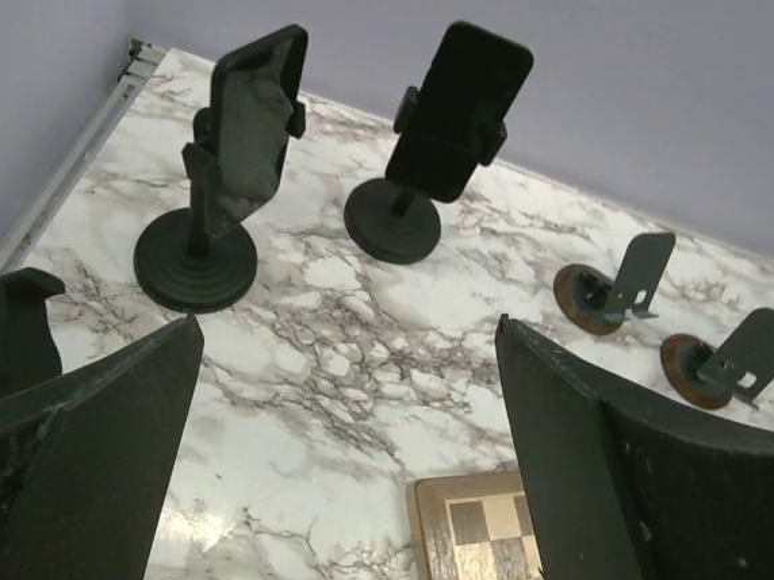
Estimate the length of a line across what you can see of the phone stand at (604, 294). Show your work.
True size ~ 11.6 cm
Opposite edges: (563, 312), (665, 268)
Apparent size = sqrt((665 - 563)**2 + (312 - 268)**2) = 111 px
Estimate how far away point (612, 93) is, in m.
0.623
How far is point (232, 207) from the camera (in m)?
0.360
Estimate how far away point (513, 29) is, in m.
0.580
